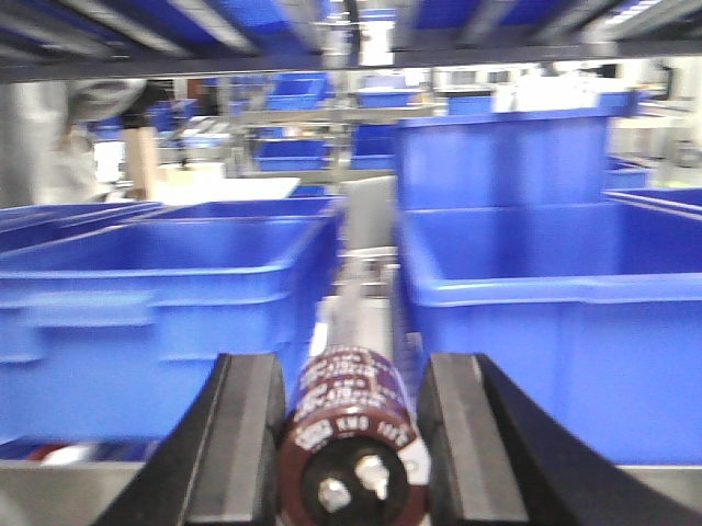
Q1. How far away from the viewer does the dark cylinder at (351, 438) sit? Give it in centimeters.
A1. I'd say 10.6 centimeters.

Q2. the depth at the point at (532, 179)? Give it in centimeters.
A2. 80.0 centimeters.

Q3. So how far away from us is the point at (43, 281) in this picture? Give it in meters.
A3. Looks like 0.447 meters.

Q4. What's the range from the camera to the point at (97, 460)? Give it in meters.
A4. It's roughly 0.487 meters from the lens.

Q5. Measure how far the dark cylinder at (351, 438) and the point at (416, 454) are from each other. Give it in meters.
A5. Just about 0.013 meters.

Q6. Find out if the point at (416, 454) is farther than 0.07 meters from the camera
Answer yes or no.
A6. yes

